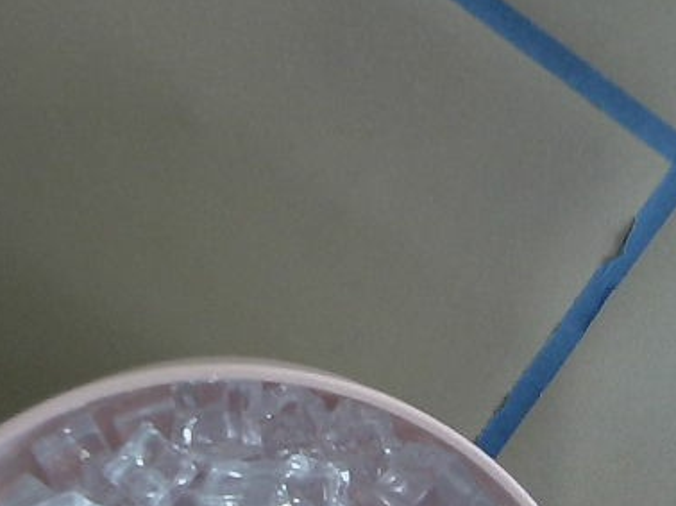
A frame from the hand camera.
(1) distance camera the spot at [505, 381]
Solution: Roughly 0.310 m.
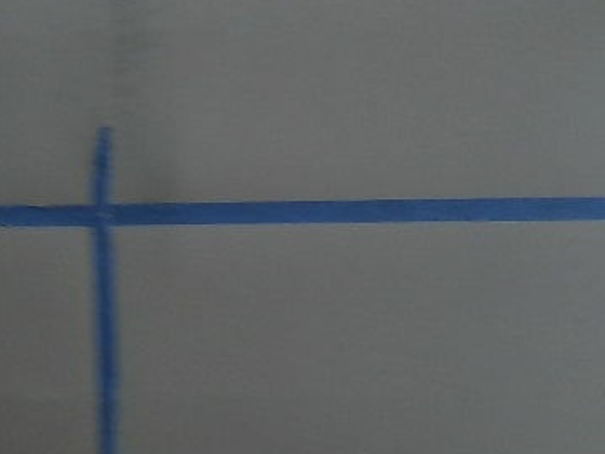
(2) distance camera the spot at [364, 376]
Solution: Roughly 0.349 m.
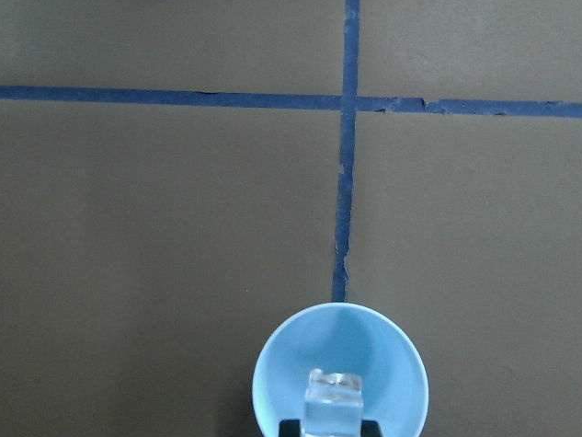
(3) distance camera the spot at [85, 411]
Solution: Roughly 0.276 m.
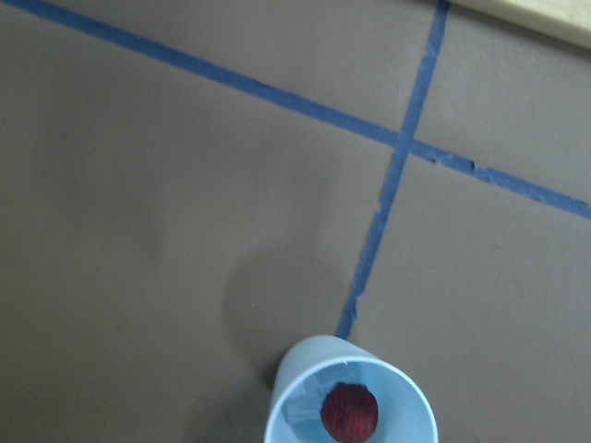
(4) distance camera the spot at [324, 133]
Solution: Roughly 0.270 m.
